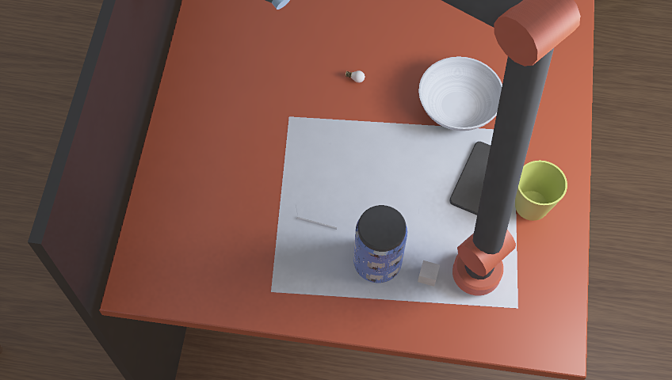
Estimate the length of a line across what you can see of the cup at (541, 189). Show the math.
Actual size ≈ 10.9 cm
Endpoints: (534, 220), (549, 162)
Size in pixels = sqrt((549 - 534)^2 + (220 - 162)^2) = 60 px
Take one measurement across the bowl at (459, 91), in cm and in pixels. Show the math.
Actual size ≈ 14.7 cm
Endpoints: (452, 129), (466, 57)
Size in pixels = sqrt((466 - 452)^2 + (129 - 57)^2) = 73 px
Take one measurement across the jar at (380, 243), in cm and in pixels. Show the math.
Actual size ≈ 8.2 cm
Endpoints: (355, 242), (405, 245)
Size in pixels = sqrt((405 - 355)^2 + (245 - 242)^2) = 50 px
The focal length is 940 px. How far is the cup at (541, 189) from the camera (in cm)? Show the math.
Distance = focal length * actual size / size in pixels = 940 * 10.9 / 60 = 170.8 cm
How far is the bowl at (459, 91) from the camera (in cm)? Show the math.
Distance = focal length * actual size / size in pixels = 940 * 14.7 / 73 = 189.3 cm
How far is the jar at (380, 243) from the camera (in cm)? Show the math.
Distance = focal length * actual size / size in pixels = 940 * 8.2 / 50 = 154.2 cm
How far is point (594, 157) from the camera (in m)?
2.772
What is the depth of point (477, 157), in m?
1.772
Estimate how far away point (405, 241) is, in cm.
155.8
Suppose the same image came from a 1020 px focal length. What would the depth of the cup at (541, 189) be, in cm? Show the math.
Distance = focal length * actual size / size in pixels = 1020 * 10.9 / 60 = 185.3 cm
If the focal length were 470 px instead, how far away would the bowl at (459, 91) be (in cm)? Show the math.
Distance = focal length * actual size / size in pixels = 470 * 14.7 / 73 = 94.6 cm
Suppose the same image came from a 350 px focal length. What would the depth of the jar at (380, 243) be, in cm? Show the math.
Distance = focal length * actual size / size in pixels = 350 * 8.2 / 50 = 57.4 cm
